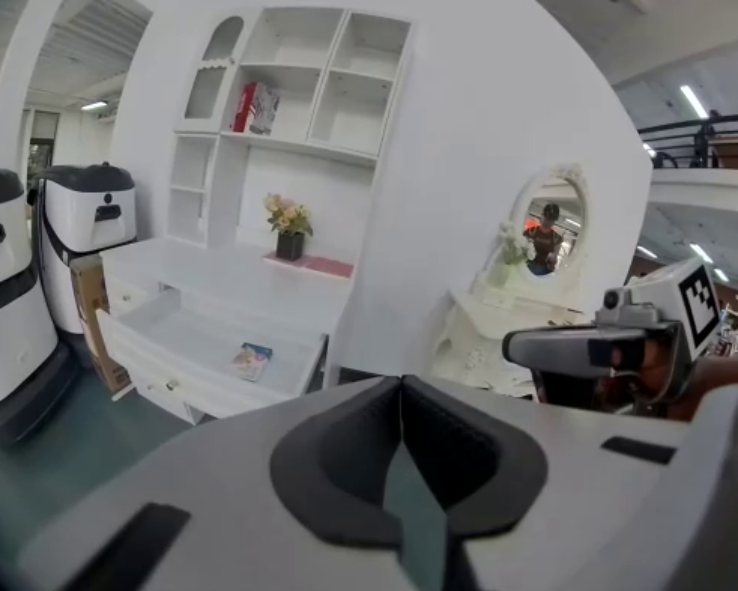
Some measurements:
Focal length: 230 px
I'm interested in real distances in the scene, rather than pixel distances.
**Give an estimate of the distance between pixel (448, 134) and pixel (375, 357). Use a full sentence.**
The Euclidean distance from pixel (448, 134) to pixel (375, 357) measures 1.280 meters.

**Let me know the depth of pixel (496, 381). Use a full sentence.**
Relative to the camera, pixel (496, 381) sits at a depth of 0.835 meters.

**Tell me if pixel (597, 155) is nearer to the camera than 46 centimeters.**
No

